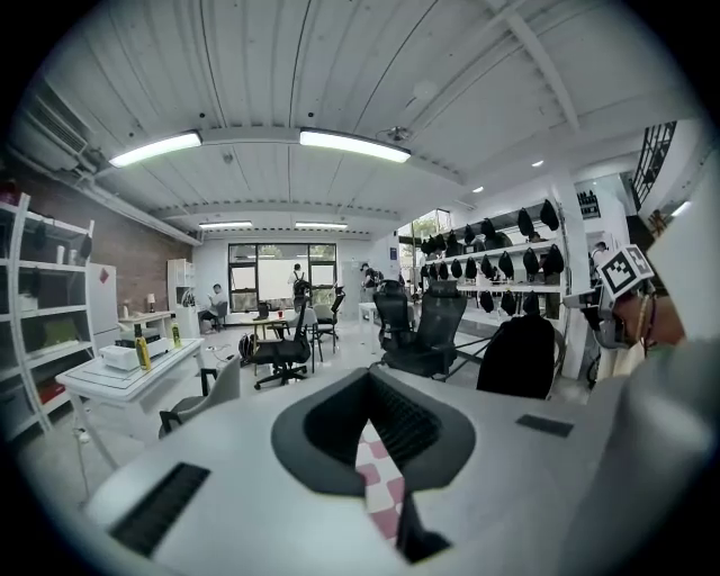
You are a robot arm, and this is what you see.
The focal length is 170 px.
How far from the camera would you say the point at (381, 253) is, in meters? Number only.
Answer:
5.312
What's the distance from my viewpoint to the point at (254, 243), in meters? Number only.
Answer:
4.184
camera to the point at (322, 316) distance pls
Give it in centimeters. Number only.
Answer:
296.4
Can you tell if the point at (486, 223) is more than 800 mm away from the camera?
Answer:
Yes
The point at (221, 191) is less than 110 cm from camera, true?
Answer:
No
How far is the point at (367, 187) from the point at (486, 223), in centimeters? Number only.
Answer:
214.8
